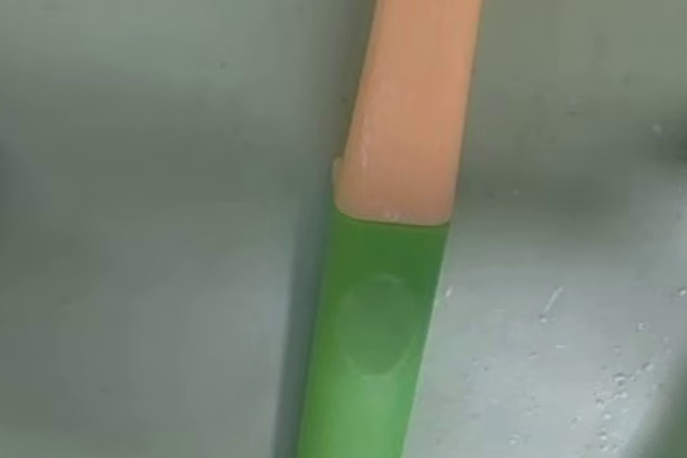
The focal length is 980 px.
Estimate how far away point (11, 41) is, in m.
0.121
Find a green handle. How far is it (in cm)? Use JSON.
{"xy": [381, 257], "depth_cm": 11.8}
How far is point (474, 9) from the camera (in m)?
0.109
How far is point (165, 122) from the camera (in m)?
0.125
